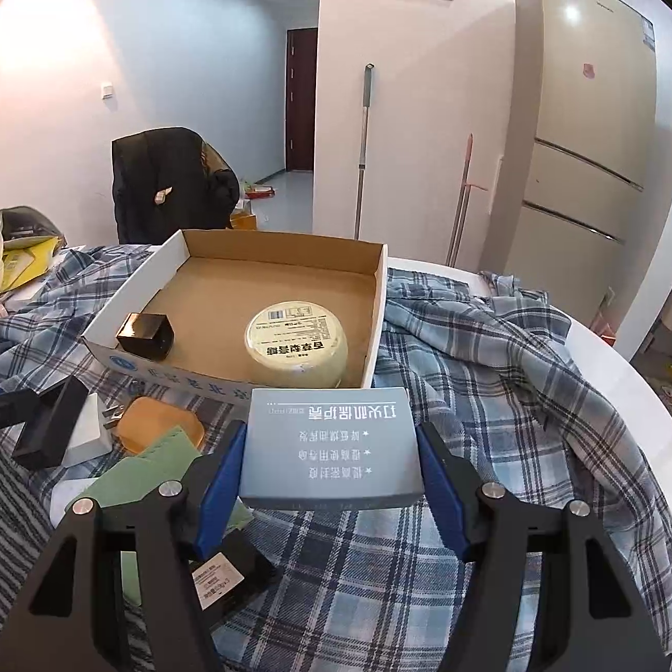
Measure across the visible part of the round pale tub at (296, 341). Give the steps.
Physical size ≈ 6.5 cm
Opposite edges: (245, 344), (347, 344)
Apparent size = 347 − 245 = 102 px
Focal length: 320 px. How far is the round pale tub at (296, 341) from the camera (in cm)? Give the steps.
Distance from the camera = focal length × physical size / apparent size = 320 × 6.5 / 102 = 20.4 cm
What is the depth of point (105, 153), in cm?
132.2
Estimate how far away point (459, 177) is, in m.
1.292
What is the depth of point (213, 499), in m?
0.074
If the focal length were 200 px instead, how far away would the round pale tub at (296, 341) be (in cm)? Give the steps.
Distance from the camera = focal length × physical size / apparent size = 200 × 6.5 / 102 = 12.7 cm
